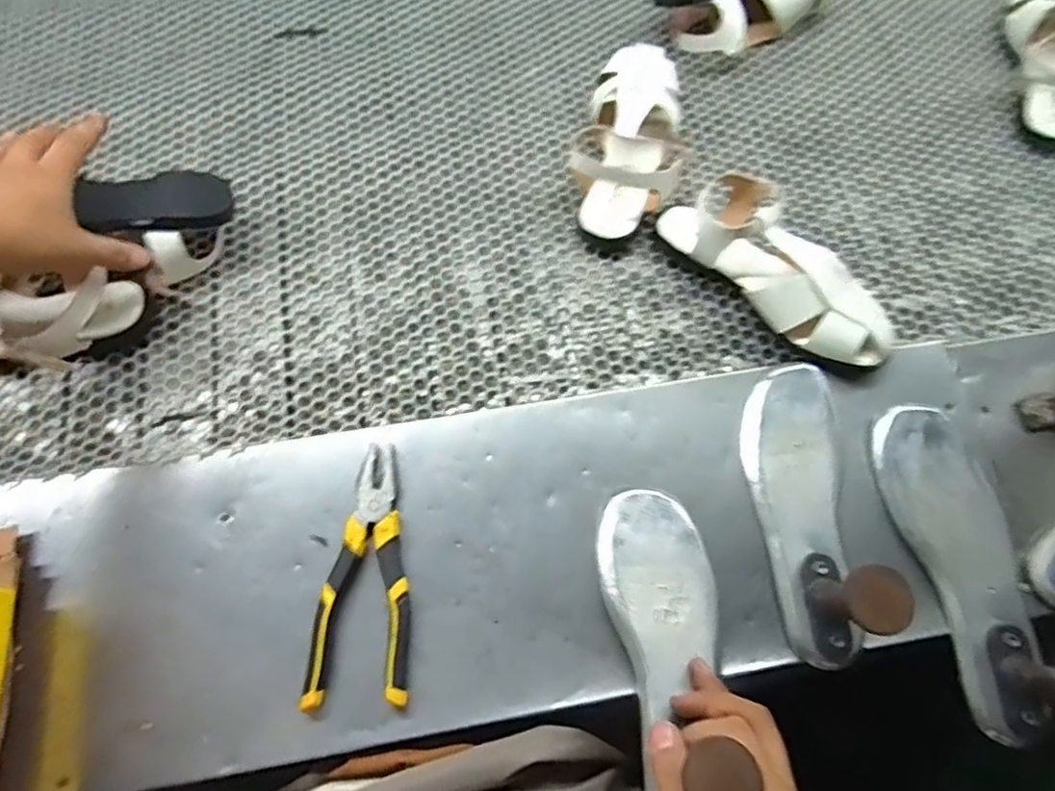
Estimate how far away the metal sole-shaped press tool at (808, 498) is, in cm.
48.5
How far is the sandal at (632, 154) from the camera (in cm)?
66.2
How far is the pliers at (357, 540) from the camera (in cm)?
49.7
